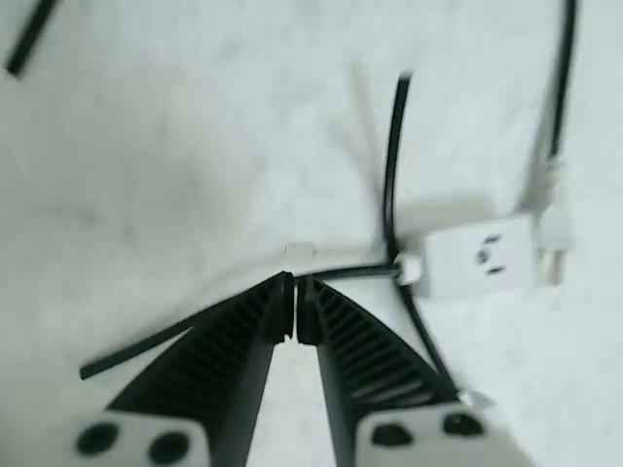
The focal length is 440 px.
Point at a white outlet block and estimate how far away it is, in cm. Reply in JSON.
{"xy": [485, 257], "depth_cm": 17.7}
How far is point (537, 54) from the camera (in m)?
0.207
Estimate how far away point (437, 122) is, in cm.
19.7
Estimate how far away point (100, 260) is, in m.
0.172
